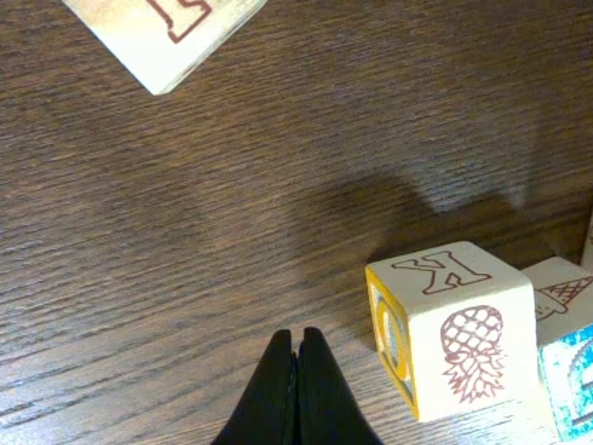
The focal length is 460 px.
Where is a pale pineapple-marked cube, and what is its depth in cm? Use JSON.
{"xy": [451, 297], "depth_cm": 10.3}
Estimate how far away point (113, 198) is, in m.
0.113
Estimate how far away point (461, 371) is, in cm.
10.5
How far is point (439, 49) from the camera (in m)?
0.119
